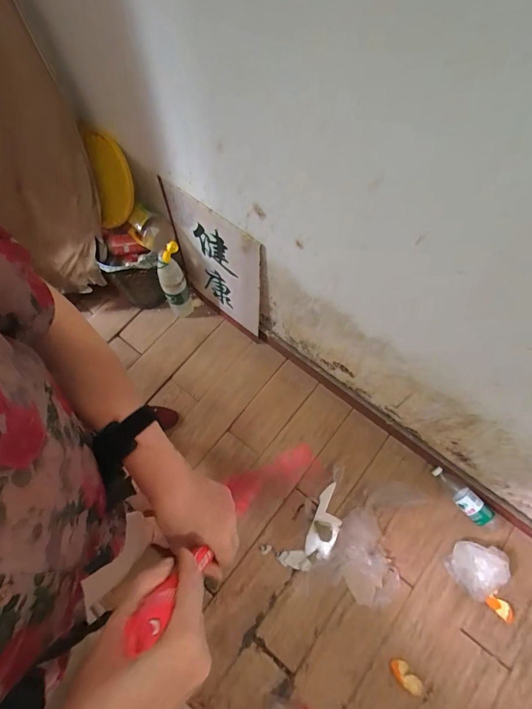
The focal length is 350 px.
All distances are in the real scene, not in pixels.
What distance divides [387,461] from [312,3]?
1117mm

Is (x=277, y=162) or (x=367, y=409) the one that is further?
(x=367, y=409)

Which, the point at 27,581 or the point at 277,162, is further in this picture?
the point at 277,162

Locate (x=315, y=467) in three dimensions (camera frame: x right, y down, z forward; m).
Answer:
(0.163, 0.380, 1.171)

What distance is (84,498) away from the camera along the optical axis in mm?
289

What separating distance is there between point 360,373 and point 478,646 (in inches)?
32.42

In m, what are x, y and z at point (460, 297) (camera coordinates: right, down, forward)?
(0.330, -0.094, 0.623)

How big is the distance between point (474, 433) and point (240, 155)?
0.841m

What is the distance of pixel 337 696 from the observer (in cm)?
91.6

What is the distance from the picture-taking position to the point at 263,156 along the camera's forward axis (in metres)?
0.685

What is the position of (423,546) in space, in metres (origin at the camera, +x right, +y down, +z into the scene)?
(0.477, 0.585, 1.064)

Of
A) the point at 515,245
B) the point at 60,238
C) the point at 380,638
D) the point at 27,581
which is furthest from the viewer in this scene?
the point at 60,238

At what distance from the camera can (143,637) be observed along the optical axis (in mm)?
202

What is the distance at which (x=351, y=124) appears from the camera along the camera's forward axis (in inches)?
19.00

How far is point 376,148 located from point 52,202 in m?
1.071

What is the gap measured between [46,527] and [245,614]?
3.241 feet

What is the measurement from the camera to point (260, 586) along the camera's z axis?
1008 mm

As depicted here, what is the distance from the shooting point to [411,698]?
0.903m

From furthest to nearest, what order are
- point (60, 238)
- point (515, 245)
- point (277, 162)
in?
point (60, 238) > point (277, 162) > point (515, 245)

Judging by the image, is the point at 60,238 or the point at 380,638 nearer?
the point at 380,638

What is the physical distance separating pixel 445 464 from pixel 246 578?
27.66 inches

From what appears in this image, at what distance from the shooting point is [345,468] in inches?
45.69

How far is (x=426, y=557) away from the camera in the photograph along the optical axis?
1.048 meters
